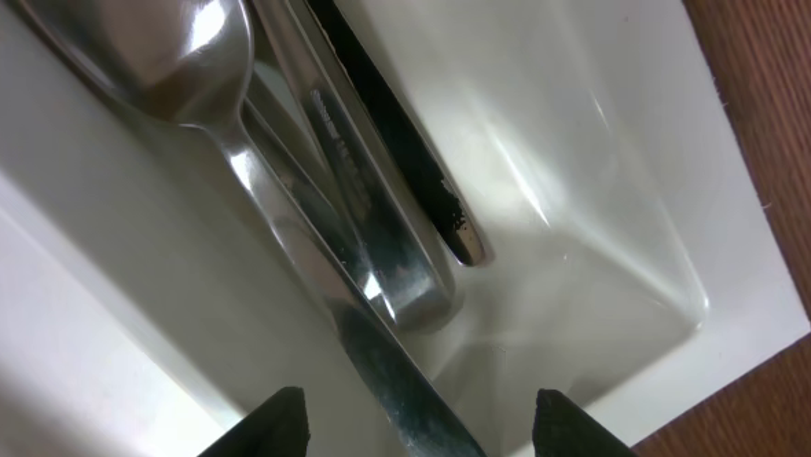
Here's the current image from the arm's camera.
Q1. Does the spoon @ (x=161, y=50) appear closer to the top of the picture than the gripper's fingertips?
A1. yes

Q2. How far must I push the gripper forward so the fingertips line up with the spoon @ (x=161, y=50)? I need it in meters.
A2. 0.027

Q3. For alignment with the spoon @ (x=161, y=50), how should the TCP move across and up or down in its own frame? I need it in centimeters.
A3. left by 5.2 / up by 7.0

